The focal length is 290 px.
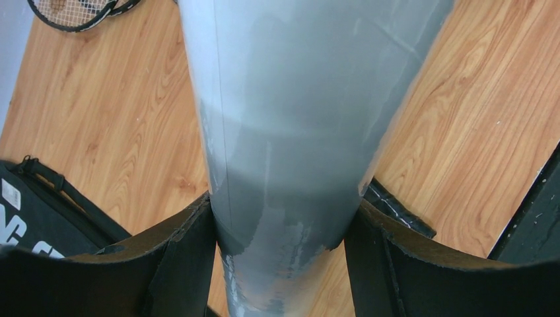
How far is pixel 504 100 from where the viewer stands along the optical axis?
21.1cm

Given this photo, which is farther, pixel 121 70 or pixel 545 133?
pixel 121 70

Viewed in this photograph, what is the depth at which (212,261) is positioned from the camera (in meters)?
0.13

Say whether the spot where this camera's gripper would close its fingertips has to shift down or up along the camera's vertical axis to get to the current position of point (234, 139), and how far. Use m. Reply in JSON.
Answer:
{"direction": "up", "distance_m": 0.024}

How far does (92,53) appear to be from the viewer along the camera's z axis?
1.340 feet

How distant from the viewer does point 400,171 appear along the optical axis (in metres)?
0.24

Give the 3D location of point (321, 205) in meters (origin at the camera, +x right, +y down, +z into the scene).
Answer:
(0.011, 0.014, 0.091)

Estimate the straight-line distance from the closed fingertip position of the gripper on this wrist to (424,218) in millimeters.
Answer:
144

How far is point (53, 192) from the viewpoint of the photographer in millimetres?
426

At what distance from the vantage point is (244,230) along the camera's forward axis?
10.2 centimetres

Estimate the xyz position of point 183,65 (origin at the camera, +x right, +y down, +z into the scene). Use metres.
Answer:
(-0.121, -0.115, 0.338)

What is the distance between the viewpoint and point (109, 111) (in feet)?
1.28

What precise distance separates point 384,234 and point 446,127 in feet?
0.57

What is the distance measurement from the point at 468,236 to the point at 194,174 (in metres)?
0.27

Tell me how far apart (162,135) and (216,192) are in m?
0.28

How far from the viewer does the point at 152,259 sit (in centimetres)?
6.8

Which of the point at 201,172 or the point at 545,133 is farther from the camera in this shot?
the point at 201,172

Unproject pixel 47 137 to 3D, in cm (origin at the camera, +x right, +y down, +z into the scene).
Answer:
(-37.9, -3.9, 44.9)

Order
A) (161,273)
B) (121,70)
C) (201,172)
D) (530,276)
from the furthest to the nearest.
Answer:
(121,70), (201,172), (161,273), (530,276)

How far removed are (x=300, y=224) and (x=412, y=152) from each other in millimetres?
176

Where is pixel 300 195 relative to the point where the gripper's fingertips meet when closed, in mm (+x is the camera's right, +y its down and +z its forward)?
(6, -7, -63)

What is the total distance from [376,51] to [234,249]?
8.8 cm

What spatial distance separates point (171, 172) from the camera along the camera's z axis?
0.34 metres

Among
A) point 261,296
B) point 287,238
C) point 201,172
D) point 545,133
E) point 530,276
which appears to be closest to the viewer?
point 530,276

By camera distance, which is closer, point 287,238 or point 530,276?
point 530,276

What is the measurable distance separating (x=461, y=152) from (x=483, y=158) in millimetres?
16

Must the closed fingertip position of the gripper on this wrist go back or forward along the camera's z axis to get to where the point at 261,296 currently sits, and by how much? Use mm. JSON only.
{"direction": "back", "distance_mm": 24}
